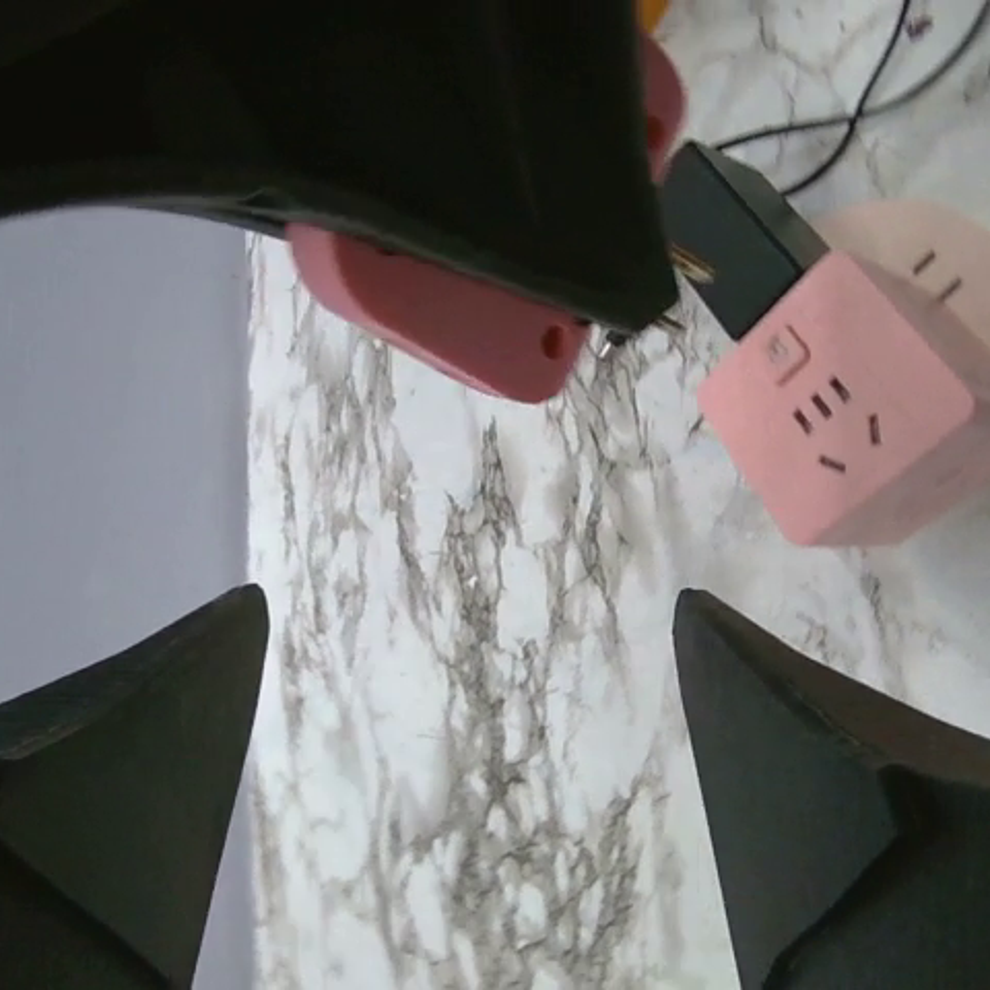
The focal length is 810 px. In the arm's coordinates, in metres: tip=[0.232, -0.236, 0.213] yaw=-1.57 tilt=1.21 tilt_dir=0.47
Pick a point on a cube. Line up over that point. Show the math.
Cube: pixel (861, 403)
Going straight down, the gripper lands at: (922, 601)
Offset right in the picture ≈ 0.025 m, ignoring height (the point only appears left of the landing spot because of the viewpoint)
Offset up in the picture ≈ 0.050 m
Picture right, in the arm's axes = (cos(yaw), sin(yaw)) = (cos(-1.57), sin(-1.57)) = (0.001, -1.000)
Picture up, in the arm's axes = (-sin(yaw), cos(yaw)) = (1.000, 0.001)
Move = offset right × picture right + offset up × picture up = 0.025 × (0.001, -1.000) + 0.050 × (1.000, 0.001) = (0.050, -0.025) m
Target = tip + move = (0.232, -0.236) + (0.050, -0.025) = (0.282, -0.261) m
Distance to move = √(0.050² + (-0.025)²) = 0.056 m
Lined up before moving (within 0.02 m)? 0.056 ≥ 0.02, so no
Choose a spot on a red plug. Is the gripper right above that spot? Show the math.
Red plug: pixel (440, 310)
Going straight down, the gripper lands at: (922, 601)
Offset right in the picture ≈ 0.022 m, ignoring height (the point only appears left of the landing spot because of the viewpoint)
Offset up in the picture ≈ 0.045 m
Picture right, in the arm's axes = (cos(yaw), sin(yaw)) = (cos(-1.57), sin(-1.57)) = (0.001, -1.000)
Picture up, in the arm's axes = (-sin(yaw), cos(yaw)) = (1.000, 0.001)
Move = offset right × picture right + offset up × picture up = 0.022 × (0.001, -1.000) + 0.045 × (1.000, 0.001) = (0.045, -0.022) m
Target = tip + move = (0.232, -0.236) + (0.045, -0.022) = (0.277, -0.258) m
Distance to move = √(0.045² + (-0.022)²) = 0.050 m
Lined up (within 0.02 m)? 0.050 ≥ 0.02, so no
